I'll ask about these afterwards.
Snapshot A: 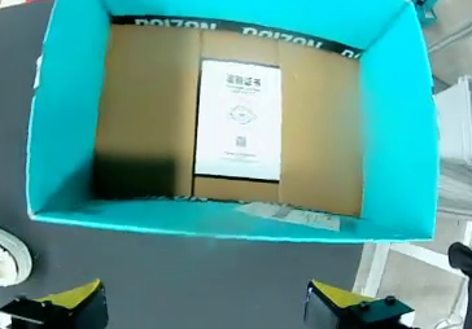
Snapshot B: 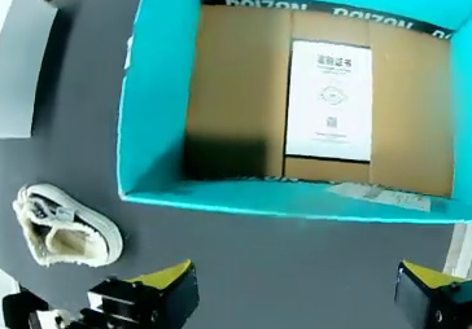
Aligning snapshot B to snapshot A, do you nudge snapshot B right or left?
left
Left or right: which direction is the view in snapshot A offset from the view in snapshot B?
right
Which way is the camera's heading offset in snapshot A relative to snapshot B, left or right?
right
